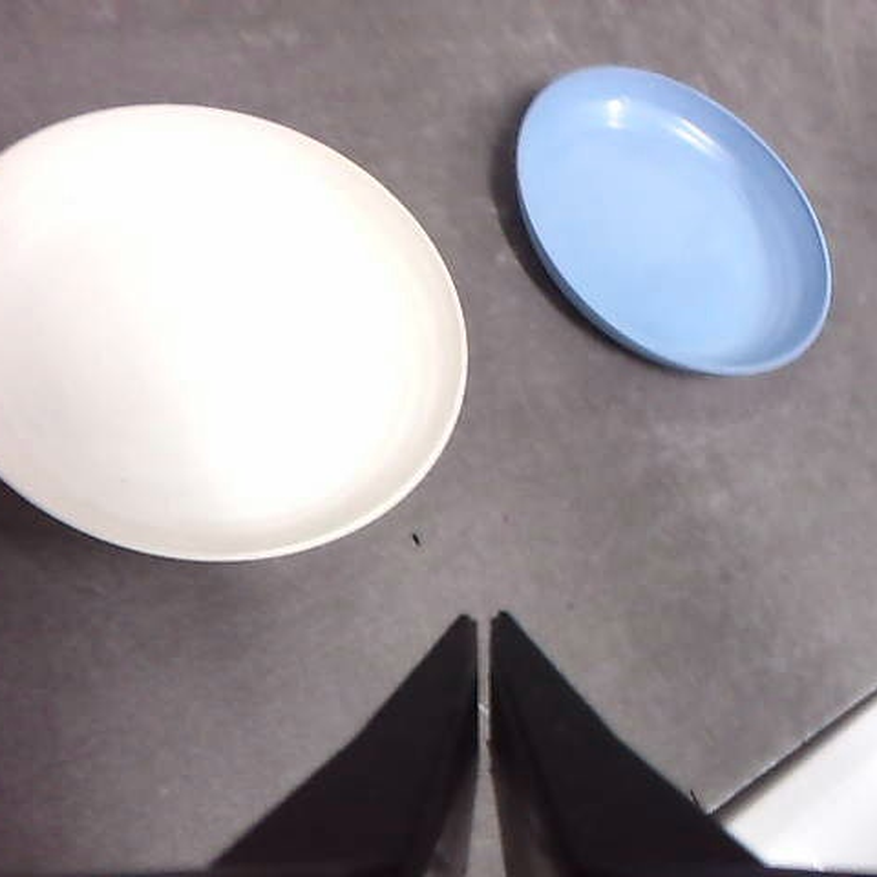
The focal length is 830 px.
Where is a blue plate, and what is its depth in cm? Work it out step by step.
Location: (676, 229)
Opposite edges: (540, 93), (800, 353)
Size in pixels = sqrt((800 - 540)**2 + (353 - 93)**2) = 368 px
Real size ~ 19.8 cm
Distance from the camera = focal length * real size / size in pixels = 830 * 19.8 / 368 = 44.7 cm
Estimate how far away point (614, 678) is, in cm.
35.5
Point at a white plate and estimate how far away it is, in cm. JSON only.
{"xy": [192, 329], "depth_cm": 34.0}
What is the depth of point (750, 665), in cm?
38.4
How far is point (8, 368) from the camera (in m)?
0.300
